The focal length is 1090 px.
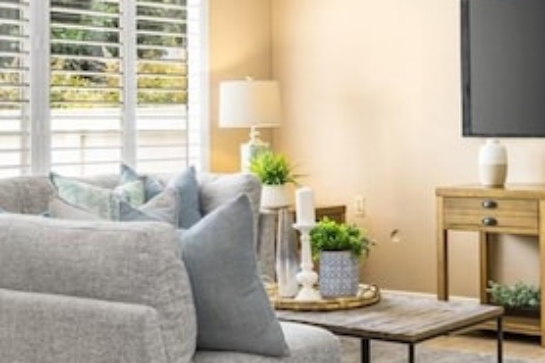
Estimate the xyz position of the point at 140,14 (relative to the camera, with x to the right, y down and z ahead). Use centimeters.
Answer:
(-77, -98, 642)

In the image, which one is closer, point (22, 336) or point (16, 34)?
point (22, 336)

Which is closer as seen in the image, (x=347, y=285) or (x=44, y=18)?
(x=347, y=285)

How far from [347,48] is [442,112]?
2.68ft

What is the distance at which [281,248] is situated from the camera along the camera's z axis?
13.9ft

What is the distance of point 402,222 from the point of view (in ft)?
21.9

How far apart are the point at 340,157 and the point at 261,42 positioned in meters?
0.97

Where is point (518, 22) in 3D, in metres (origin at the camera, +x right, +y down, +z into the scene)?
(1.38, -0.89, 5.99)

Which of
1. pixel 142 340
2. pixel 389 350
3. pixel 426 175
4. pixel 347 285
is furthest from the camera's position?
pixel 426 175

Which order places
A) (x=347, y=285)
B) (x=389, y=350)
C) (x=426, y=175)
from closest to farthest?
(x=347, y=285), (x=389, y=350), (x=426, y=175)

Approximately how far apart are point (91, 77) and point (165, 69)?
0.61 metres

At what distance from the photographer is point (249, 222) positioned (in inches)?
120

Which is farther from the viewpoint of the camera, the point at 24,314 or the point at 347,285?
the point at 347,285

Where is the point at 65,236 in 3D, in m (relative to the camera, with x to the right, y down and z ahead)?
(-0.56, 0.15, 3.03)

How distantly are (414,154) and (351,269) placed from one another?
2461 mm

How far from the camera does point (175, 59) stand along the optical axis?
6663 mm

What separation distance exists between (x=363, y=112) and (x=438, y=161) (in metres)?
0.63

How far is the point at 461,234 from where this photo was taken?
643 centimetres

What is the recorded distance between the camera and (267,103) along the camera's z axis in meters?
6.62

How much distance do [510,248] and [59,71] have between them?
8.81 ft

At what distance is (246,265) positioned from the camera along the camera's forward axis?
3047mm

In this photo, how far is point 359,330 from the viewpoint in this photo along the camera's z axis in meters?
3.82

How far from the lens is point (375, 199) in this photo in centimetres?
680
